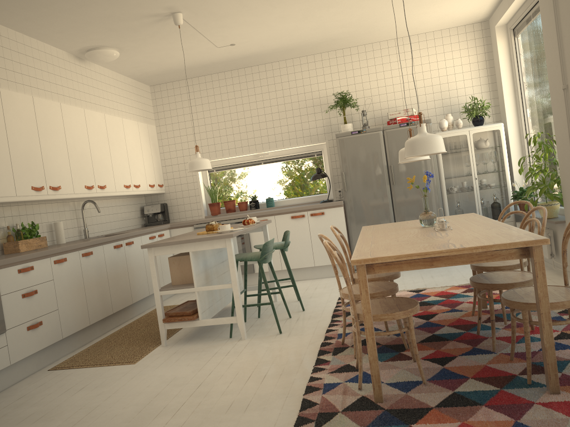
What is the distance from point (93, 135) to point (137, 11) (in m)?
1.62

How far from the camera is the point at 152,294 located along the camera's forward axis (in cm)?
590

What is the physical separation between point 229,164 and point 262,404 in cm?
471

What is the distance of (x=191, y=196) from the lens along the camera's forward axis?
6987 millimetres

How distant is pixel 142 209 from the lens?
7.01 metres

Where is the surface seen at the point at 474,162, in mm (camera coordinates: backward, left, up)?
(-5822, -2236, 565)

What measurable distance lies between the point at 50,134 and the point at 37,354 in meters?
2.05

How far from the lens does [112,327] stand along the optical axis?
4.99 meters

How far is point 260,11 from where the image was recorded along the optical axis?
4.77m

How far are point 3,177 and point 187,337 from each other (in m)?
2.02

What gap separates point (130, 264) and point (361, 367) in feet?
11.3

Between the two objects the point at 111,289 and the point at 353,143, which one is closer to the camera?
the point at 111,289

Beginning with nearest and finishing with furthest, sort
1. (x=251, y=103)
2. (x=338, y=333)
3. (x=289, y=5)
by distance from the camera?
(x=338, y=333) < (x=289, y=5) < (x=251, y=103)

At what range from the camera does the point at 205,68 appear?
648cm

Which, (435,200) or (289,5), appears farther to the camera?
(435,200)

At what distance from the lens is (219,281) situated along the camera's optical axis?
4588mm

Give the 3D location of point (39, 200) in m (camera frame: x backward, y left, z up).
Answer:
(-4.92, 2.44, 0.09)

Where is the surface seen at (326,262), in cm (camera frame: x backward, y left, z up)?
(-612, -51, -66)

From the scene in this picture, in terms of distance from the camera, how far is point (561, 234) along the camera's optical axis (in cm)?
459

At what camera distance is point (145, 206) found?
22.6ft

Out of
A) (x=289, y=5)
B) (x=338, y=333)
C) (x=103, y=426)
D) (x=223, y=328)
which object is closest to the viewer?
(x=103, y=426)

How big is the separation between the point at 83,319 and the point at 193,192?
112 inches

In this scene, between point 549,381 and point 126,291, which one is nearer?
point 549,381
